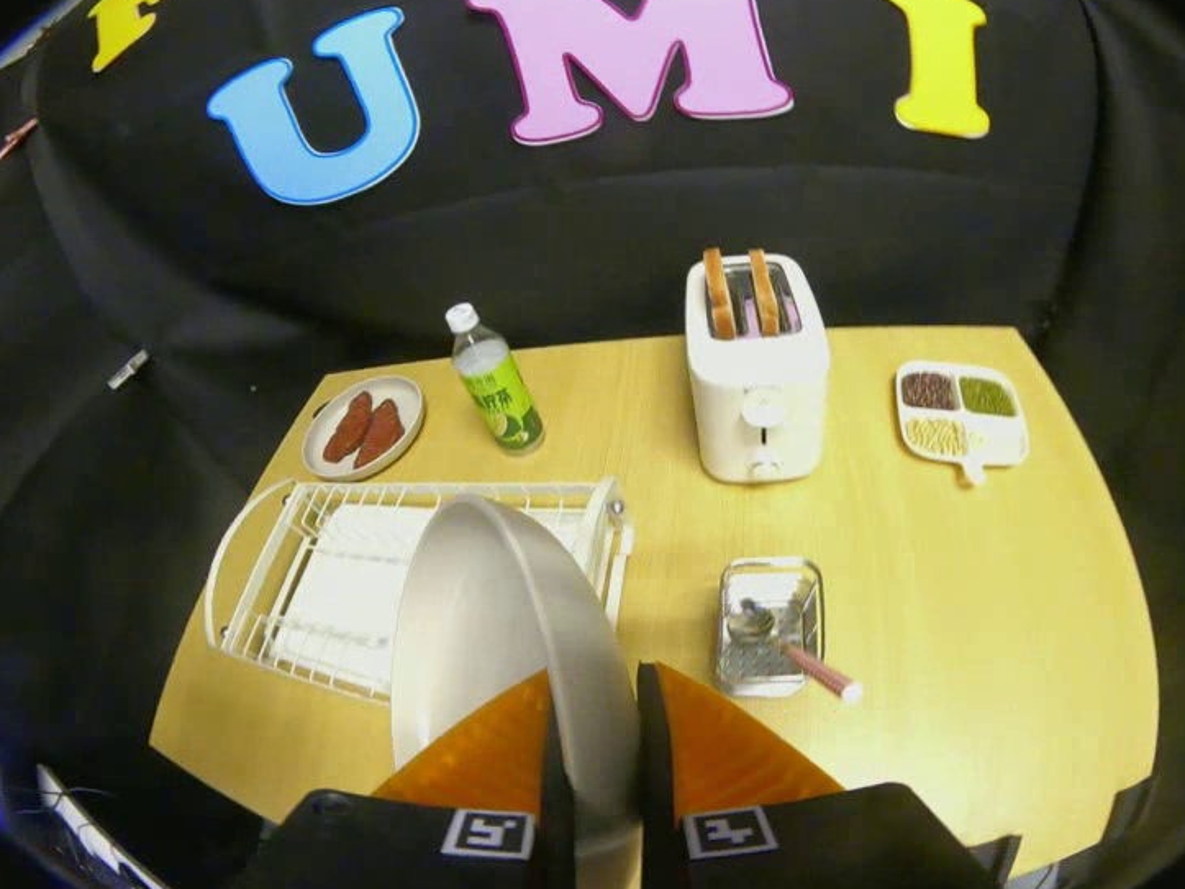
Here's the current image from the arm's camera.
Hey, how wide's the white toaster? 11.4 cm
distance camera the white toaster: 40.5 cm
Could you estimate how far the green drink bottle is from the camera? 51.8 cm
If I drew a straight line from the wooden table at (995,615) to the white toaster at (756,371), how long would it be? 31.8 cm
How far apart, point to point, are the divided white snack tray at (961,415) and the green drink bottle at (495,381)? 48.8 cm
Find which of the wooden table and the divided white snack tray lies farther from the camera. the divided white snack tray
